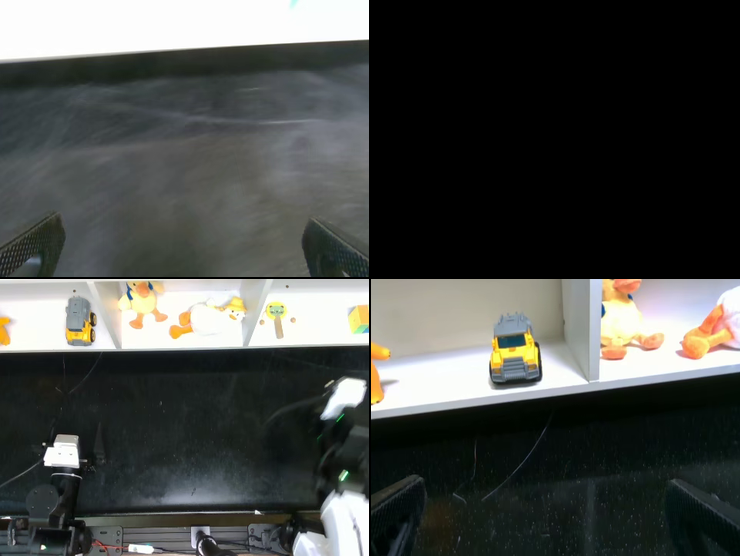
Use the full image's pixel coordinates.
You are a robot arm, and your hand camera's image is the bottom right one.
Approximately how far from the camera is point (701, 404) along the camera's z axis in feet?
1.411

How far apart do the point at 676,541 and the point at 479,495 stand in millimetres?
242

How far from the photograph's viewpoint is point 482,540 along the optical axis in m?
0.241

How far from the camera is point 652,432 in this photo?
0.376m

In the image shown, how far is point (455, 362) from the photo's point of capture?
1.272 feet

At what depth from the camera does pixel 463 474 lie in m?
0.317

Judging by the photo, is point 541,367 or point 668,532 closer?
point 668,532

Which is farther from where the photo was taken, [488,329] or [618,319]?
[488,329]

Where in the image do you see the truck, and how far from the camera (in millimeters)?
(514, 348), 284 millimeters

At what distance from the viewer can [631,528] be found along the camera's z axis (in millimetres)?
249

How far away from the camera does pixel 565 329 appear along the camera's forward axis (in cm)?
43.1

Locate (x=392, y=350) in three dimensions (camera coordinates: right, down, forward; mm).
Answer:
(-301, -124, 430)

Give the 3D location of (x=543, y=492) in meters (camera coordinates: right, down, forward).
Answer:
(-0.015, 0.087, 0.290)

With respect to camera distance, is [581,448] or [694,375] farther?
[581,448]

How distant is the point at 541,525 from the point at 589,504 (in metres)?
0.056

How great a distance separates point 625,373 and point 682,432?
135 mm

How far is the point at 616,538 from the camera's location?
24.1 cm

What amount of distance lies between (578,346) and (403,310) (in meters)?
0.306
